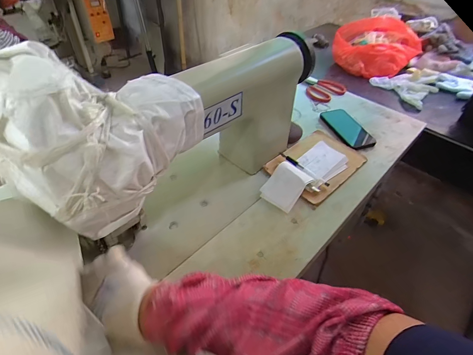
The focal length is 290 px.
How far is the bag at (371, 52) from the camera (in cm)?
103.1
